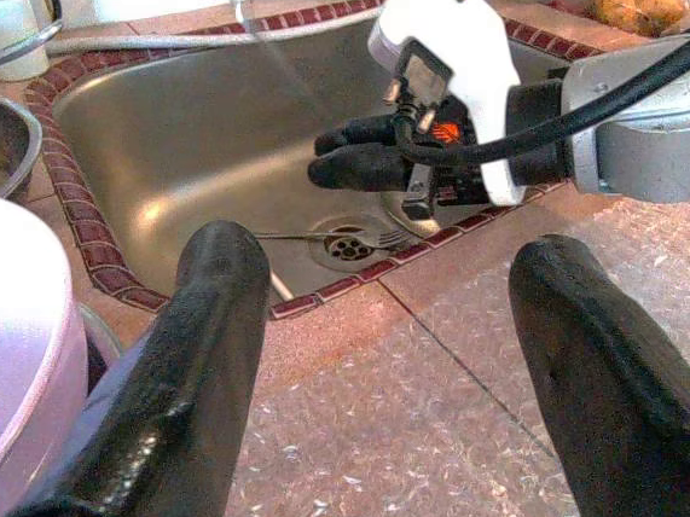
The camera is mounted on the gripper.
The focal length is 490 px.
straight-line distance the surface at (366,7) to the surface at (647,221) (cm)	39
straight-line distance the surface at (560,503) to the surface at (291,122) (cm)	46
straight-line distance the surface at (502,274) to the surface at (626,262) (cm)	6
